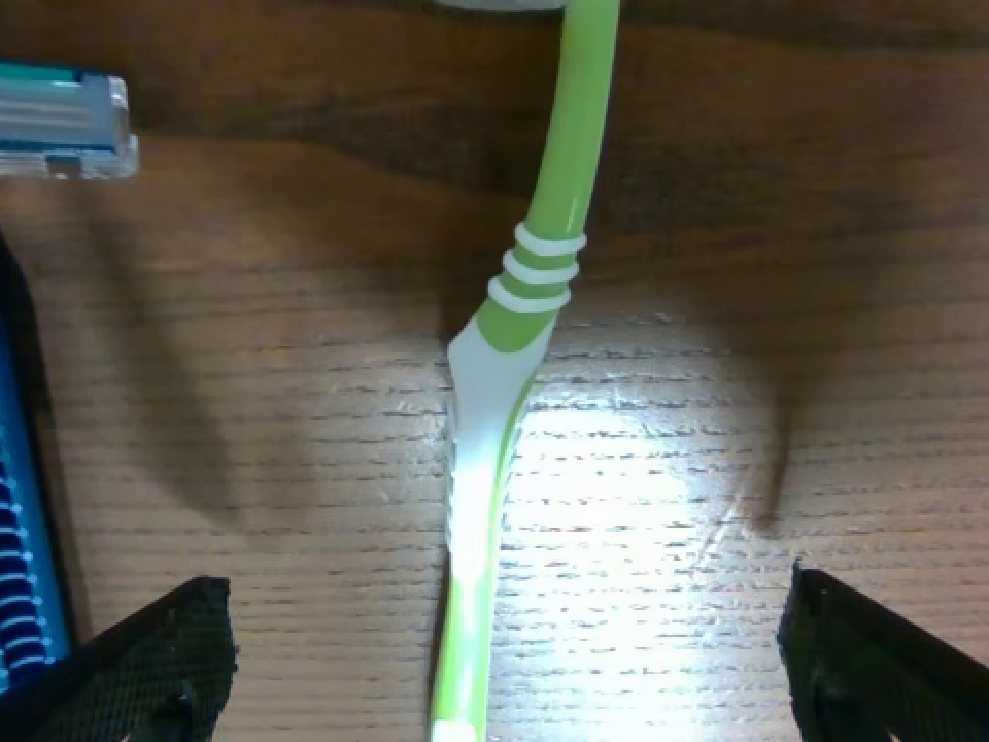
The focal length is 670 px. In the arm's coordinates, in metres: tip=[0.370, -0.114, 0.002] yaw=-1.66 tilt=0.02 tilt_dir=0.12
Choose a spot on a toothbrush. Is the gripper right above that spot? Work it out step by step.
Toothbrush: pixel (514, 310)
Going straight down, the gripper lands at: (486, 585)
Gap right in the image ≈ 0.002 m
Gap up in the image ≈ 0.044 m
Image right, in the arm's axes = (cos(yaw), sin(yaw)) = (cos(-1.66), sin(-1.66)) = (-0.089, -0.996)
Image up, in the arm's axes = (-sin(yaw), cos(yaw)) = (0.996, -0.089)
Move = gap right × image right + gap up × image up = 0.002 × (-0.089, -0.996) + 0.044 × (0.996, -0.089) = (0.044, -0.006) m
Goal = tip + move = (0.370, -0.114) + (0.044, -0.006) = (0.414, -0.120) m
Distance to move = √(0.044² + (-0.006)²) = 0.044 m
Lined up (within 0.02 m)? 0.044 ≥ 0.02, so no
